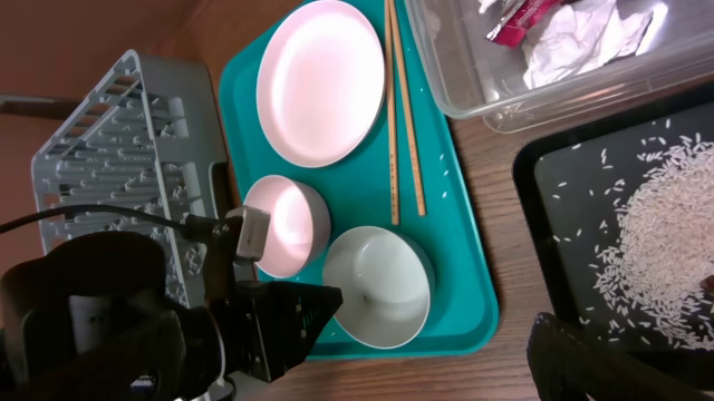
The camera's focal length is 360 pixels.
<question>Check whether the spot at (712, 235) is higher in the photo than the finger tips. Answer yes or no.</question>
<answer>Yes.</answer>
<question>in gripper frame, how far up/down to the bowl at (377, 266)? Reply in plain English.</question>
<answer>The up/down move of the end effector in its own frame that lines it up with the bowl at (377, 266) is 0.161 m down.</answer>
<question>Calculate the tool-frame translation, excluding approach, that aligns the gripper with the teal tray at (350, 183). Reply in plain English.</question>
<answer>The in-plane displacement from the gripper axis to the teal tray at (350, 183) amounts to 0.006 m left and 0.084 m down.</answer>
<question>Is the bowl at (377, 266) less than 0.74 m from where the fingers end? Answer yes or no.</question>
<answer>yes</answer>
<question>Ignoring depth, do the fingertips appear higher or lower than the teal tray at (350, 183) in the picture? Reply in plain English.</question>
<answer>In the picture, the fingertips appear lower than the teal tray at (350, 183).</answer>
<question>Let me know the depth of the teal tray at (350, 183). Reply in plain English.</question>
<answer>Seen from the camera, the teal tray lies at a depth of 0.413 m.</answer>
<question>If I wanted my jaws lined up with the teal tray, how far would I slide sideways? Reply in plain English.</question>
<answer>Centering the tool tip on the teal tray calls for a sideways translation of 0.006 m left.</answer>
